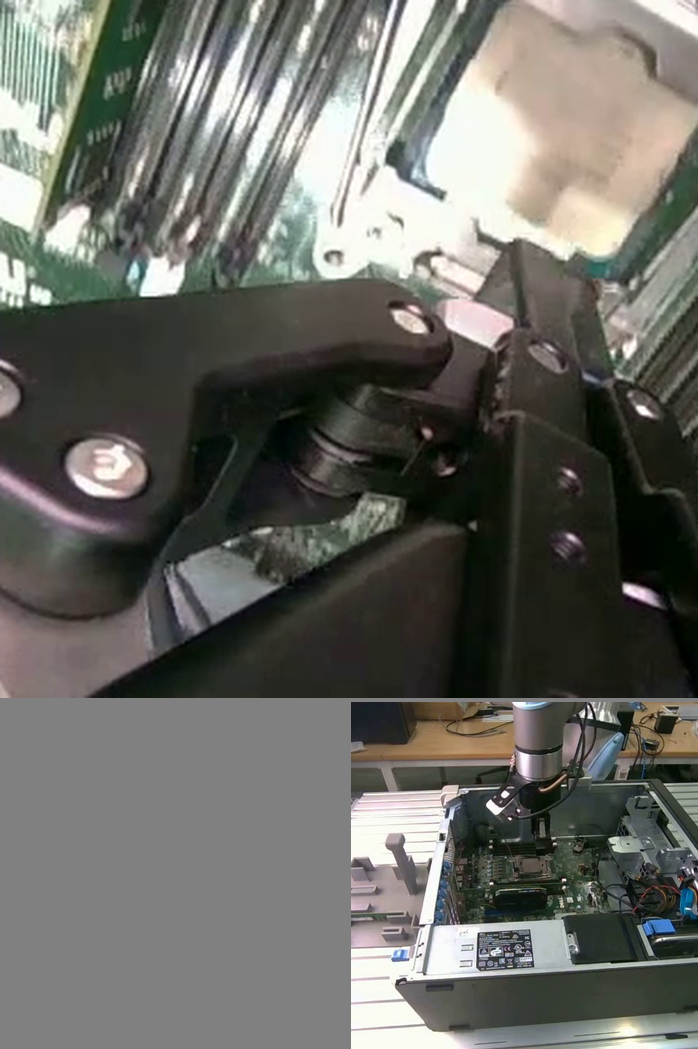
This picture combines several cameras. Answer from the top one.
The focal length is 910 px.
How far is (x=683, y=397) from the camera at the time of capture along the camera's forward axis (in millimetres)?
200

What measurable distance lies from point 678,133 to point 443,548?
4.40 inches

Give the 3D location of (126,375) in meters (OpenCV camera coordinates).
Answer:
(-0.020, 0.002, 0.086)

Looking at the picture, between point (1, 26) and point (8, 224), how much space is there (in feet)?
0.143

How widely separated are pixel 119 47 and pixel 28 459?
107 millimetres

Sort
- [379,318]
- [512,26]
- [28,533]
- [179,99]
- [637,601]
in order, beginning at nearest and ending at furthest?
[28,533], [637,601], [379,318], [512,26], [179,99]

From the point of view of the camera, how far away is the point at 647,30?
151 mm

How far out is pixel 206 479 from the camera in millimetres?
101

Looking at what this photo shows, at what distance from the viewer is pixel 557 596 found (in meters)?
0.077

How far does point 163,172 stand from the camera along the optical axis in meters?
0.192

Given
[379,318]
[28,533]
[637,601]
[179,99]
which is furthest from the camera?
[179,99]

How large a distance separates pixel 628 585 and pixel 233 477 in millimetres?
47

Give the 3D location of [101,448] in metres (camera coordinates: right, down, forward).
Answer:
(-0.020, 0.008, 0.077)

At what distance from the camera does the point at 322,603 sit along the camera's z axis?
0.076 meters

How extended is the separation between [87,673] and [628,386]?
88mm

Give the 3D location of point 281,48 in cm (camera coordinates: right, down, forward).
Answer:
(-1.2, -5.7, 17.6)

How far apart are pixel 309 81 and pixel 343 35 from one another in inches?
0.45

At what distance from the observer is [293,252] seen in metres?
0.201

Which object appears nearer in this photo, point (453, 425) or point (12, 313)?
point (12, 313)

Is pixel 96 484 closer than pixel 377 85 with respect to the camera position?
Yes

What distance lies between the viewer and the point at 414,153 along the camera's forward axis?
179 mm

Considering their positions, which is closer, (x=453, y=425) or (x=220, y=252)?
(x=453, y=425)

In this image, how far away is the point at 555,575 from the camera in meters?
0.079
